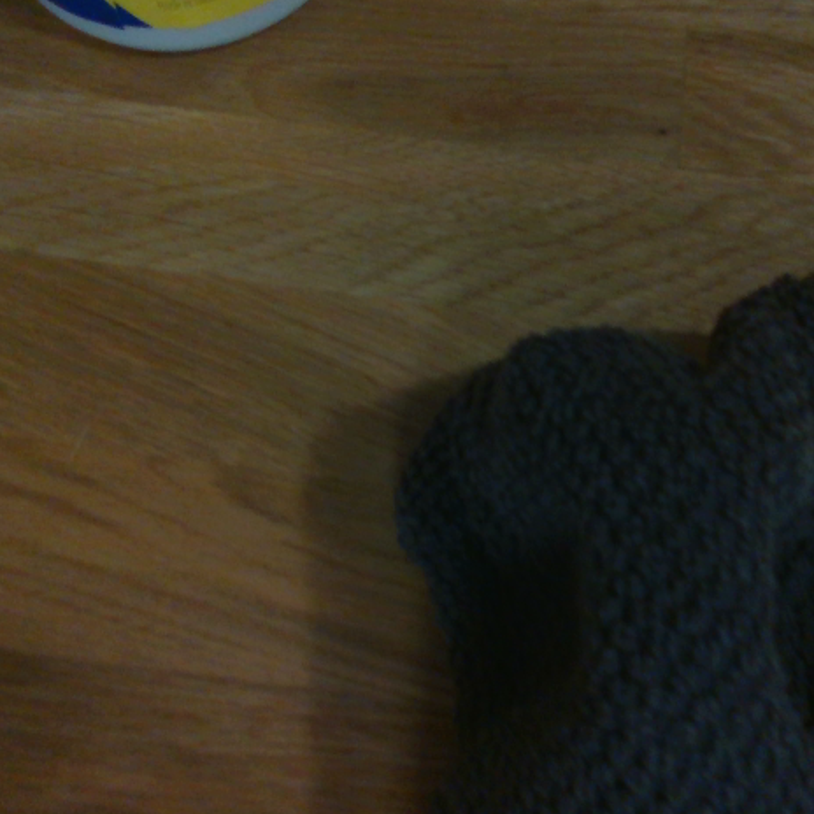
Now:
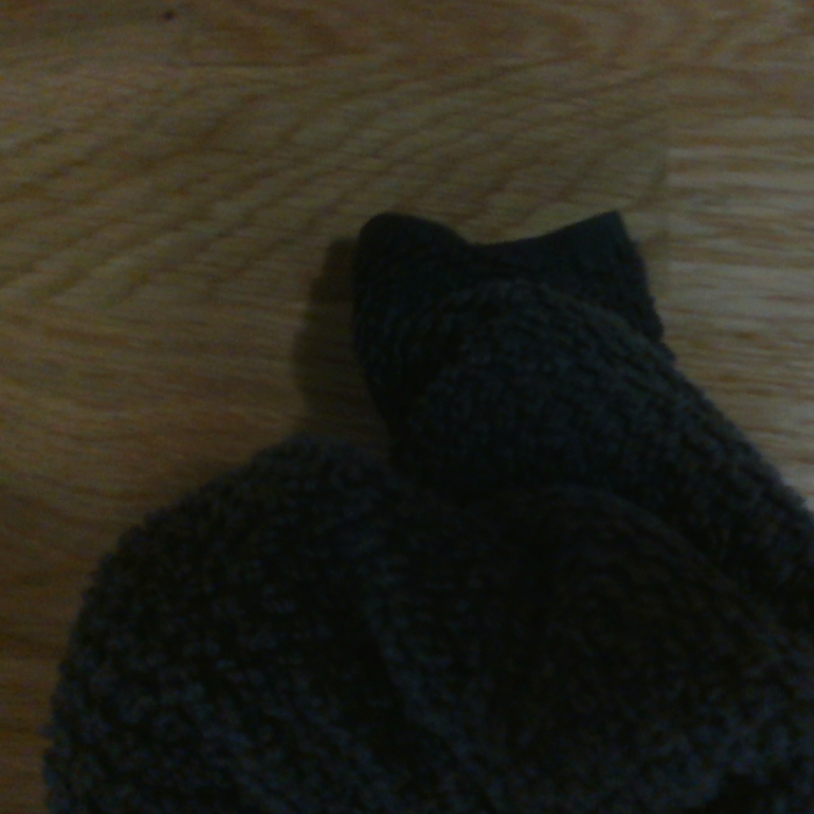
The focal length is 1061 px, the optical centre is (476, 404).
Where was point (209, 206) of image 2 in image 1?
[692, 267]
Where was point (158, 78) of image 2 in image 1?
[656, 174]
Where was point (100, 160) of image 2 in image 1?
[613, 225]
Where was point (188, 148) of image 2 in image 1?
[677, 225]
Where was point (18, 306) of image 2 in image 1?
[549, 320]
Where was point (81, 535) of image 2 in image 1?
hidden
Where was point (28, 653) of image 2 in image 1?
hidden
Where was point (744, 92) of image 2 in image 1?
out of view
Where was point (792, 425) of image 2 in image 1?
out of view
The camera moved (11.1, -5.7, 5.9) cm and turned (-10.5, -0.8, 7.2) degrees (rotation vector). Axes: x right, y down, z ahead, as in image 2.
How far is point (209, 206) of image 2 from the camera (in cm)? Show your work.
In image 1: (692, 267)
Lens distortion: small
Corrected for the turn = (692, 267) rotated by (10.5, 0.8, -7.2) degrees = (685, 33)
Parallax in x = 685 − 209 = 476 px
Pixels from centre = 685 − 476 = 209 px
Depth = (focal length × move right − pixels from centre × move ahead) / parallax = (1061 × 11.1 − 209 × 5.9) / 476 = (11777.1 − 1233.1) / 476 = 10544 / 476 = 22.2 cm
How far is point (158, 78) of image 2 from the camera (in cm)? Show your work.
In image 1: (656, 174)
Lens distortion: small
Corrected for the turn = (656, 174) rotated by (10.5, 0.8, -7.2) degrees = (638, -65)
Parallax in x = 638 − 158 = 480 px
Pixels from centre = 638 − 476 = 162 px
Depth = (focal length × move right − pixels from centre × move ahead) / parallax = (1061 × 11.1 − 162 × 5.9) / 480 = (11777.1 − 955.8) / 480 = 10821.3 / 480 = 22.5 cm
